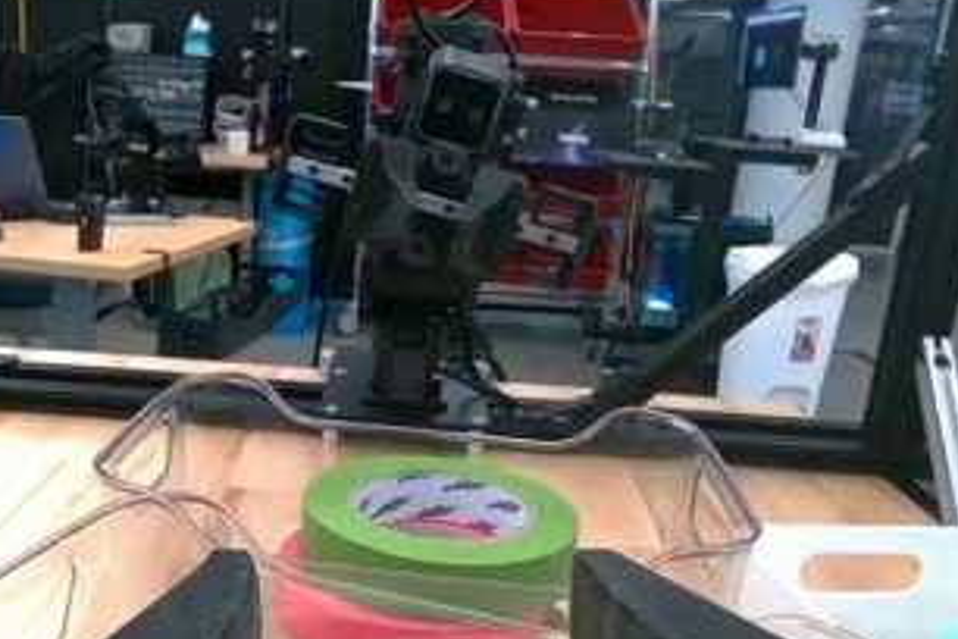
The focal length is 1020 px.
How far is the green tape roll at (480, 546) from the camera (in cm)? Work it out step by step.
Physical size ≈ 11.5 cm
Edge pixels: (302, 538), (577, 538)
Size in the image = 577 - 302 = 275 px
Depth = focal length · physical size / size in the image = 1020 · 11.5 / 275 = 42.7 cm
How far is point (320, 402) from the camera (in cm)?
78.5
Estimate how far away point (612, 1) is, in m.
4.515
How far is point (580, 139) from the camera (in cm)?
449.1
